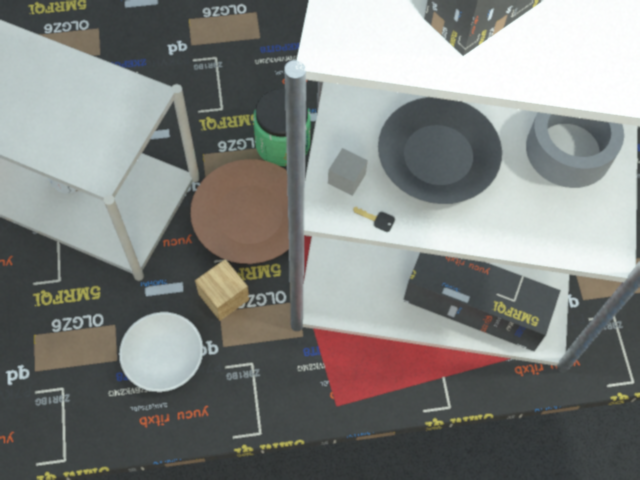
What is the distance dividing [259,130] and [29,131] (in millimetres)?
358

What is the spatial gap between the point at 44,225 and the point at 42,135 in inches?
9.71

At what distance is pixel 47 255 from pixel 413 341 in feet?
1.888

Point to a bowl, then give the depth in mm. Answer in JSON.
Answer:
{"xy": [161, 351], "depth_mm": 1388}

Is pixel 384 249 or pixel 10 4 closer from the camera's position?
pixel 384 249

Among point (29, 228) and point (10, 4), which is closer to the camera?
point (29, 228)

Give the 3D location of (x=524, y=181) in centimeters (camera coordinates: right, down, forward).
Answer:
(24.8, -7.1, 114.5)

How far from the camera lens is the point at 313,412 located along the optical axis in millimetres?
1358

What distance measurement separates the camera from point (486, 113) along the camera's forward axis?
118.6 centimetres

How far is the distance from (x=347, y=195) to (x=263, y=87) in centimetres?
52.1

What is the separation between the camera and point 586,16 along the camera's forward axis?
85.3 cm

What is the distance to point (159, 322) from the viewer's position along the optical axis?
1392 millimetres

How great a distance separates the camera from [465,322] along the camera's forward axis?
139.5cm

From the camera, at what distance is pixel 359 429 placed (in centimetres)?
134.8

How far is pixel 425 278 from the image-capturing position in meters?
1.355

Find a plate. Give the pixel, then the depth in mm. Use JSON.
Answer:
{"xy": [440, 150], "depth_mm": 1157}

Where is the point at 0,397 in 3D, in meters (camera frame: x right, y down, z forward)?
(-0.460, 0.227, 1.358)

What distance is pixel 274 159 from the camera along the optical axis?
150.7 cm

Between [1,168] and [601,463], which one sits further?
[601,463]
